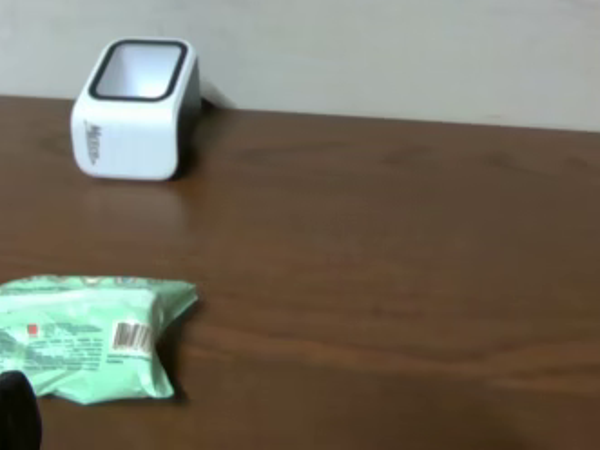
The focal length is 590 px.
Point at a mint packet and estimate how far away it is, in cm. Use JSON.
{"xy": [66, 329], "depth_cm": 30.0}
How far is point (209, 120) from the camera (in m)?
0.609
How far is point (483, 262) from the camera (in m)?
0.411
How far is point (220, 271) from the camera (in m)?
0.397
